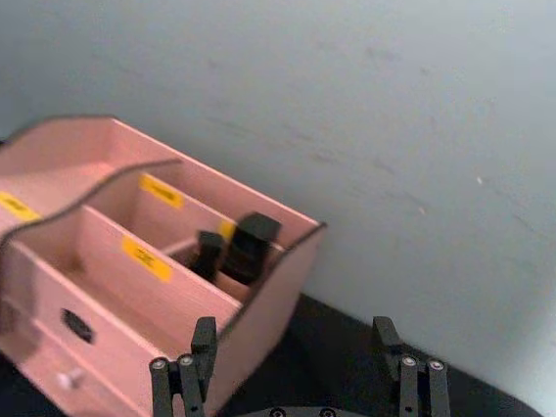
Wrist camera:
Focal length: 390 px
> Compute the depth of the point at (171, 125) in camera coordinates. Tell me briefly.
Roughly 49.1 cm.
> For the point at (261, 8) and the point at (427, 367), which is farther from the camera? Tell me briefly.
The point at (261, 8) is further away.
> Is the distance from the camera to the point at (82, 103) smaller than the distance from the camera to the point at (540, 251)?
nope
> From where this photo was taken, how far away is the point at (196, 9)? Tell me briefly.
It's about 43.5 cm away.
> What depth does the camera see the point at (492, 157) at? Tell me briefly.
37.2 cm or so.
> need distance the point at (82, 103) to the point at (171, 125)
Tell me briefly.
My estimate is 14.8 cm.
